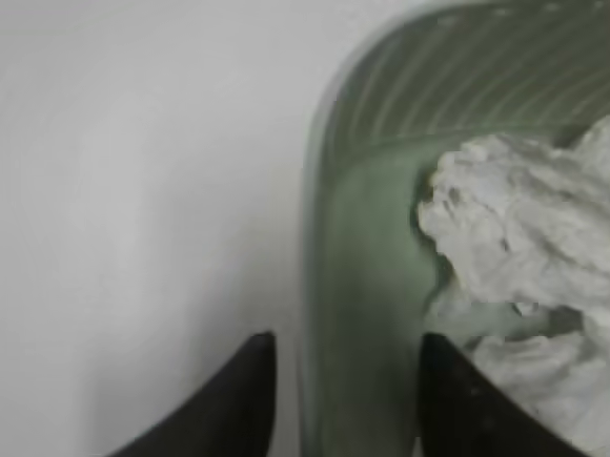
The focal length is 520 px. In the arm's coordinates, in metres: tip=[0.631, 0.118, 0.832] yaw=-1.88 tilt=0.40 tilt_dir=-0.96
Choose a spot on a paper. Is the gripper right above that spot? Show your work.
Paper: pixel (536, 242)
Where the gripper would land: (307, 325)
Error right in the picture ≈ 0.062 m
Error up in the picture ≈ 0.028 m
Picture right, in the arm's axes = (cos(yaw), sin(yaw)) = (cos(-1.88), sin(-1.88)) = (-0.304, -0.953)
Picture up, in the arm's axes = (-sin(yaw), cos(yaw)) = (0.953, -0.304)
Move = error right · picture right + error up · picture up = 0.062 · (-0.304, -0.953) + 0.028 · (0.953, -0.304) = (0.008, -0.068) m
New position = tip + move = (0.631, 0.118) + (0.008, -0.068) = (0.639, 0.050) m
Length of the move = √(0.008² + (-0.068)²) = 0.068 m
Lined up (within 0.02 m)? 0.068 ≥ 0.02, so no
